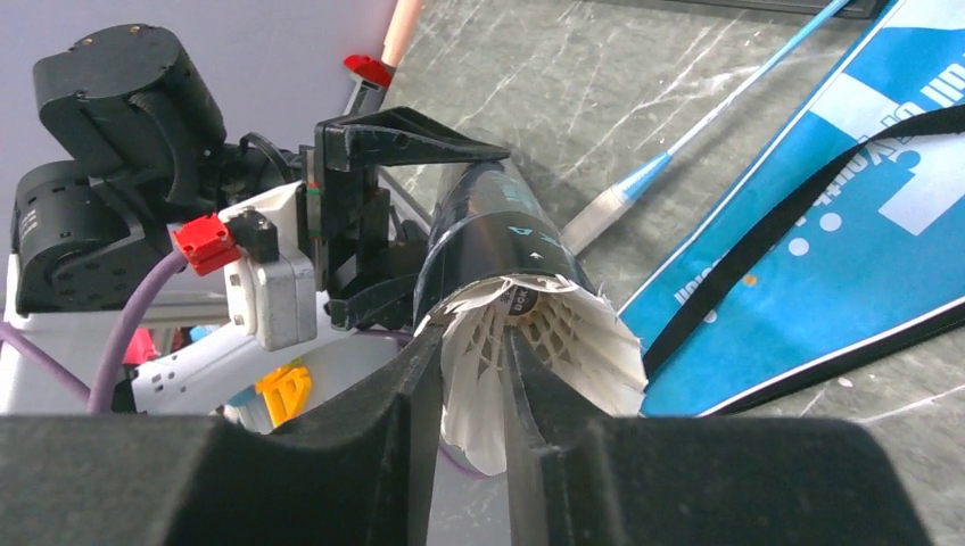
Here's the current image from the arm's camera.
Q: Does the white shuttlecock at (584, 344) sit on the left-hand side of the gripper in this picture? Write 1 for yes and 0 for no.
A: 0
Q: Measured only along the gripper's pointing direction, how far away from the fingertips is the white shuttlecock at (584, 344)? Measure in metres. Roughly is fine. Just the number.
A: 0.01
